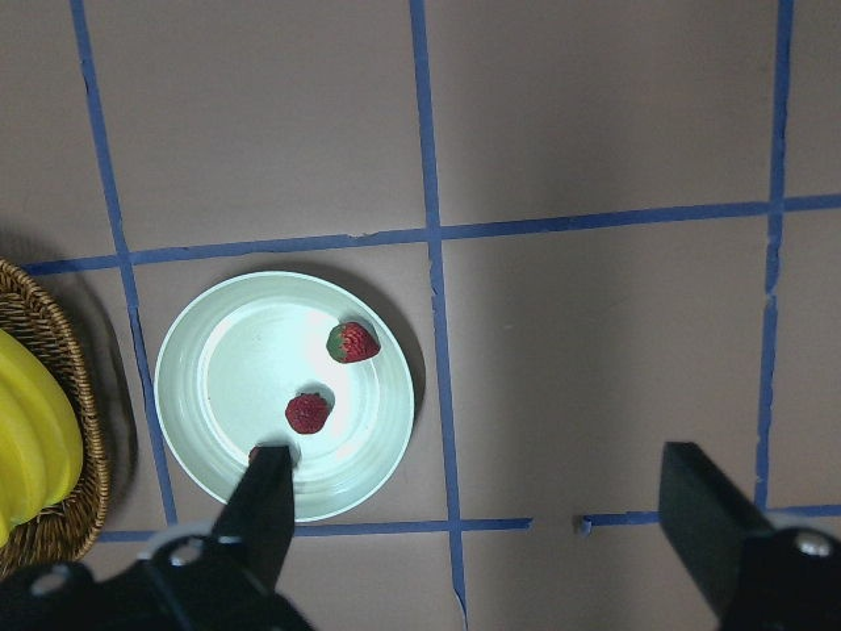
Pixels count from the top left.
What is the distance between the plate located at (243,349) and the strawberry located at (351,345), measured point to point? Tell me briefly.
About 9.3 centimeters, straight-line.
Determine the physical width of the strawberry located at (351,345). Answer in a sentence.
That'd be about 3.3 centimeters.
